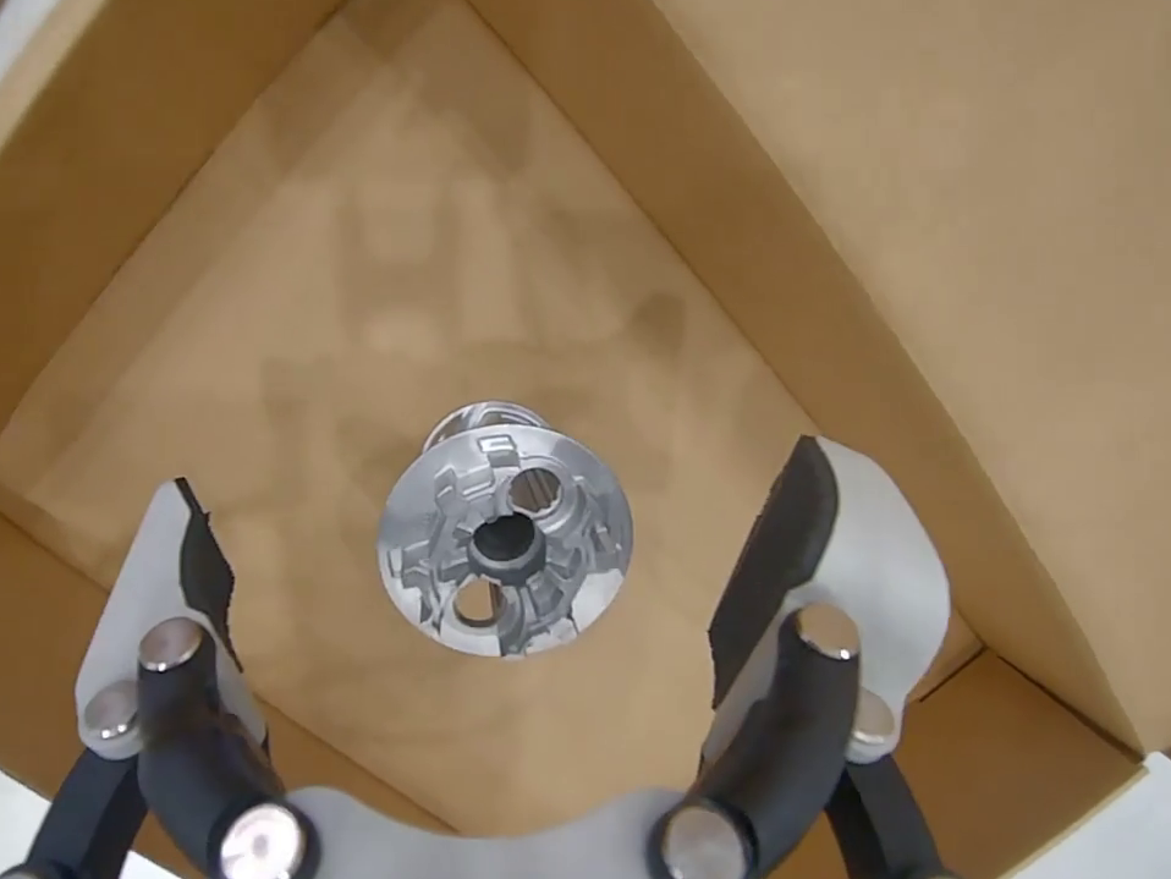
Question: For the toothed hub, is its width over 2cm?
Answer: Yes.

